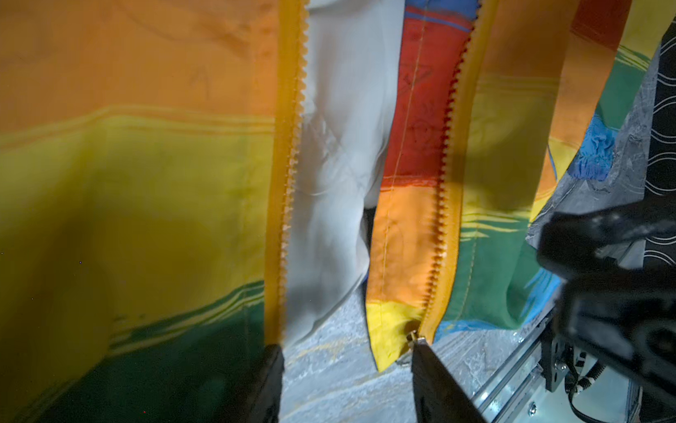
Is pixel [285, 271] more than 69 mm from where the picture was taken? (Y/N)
Y
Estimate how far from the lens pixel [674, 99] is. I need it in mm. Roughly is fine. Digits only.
404
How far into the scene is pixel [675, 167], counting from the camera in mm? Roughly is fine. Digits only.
424
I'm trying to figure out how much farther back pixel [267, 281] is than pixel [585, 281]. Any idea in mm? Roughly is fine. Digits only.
41
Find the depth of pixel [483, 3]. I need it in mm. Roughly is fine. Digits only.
96
